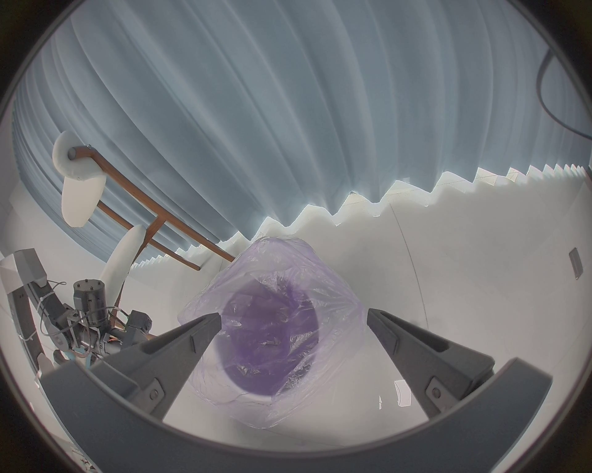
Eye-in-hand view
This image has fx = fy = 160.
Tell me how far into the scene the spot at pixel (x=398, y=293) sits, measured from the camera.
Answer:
38.2 centimeters.
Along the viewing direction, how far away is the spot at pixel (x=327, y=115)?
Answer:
39.0 centimeters.
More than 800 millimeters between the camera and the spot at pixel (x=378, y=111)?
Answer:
No.
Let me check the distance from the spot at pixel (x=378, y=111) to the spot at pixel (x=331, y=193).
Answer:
29.1 centimeters.
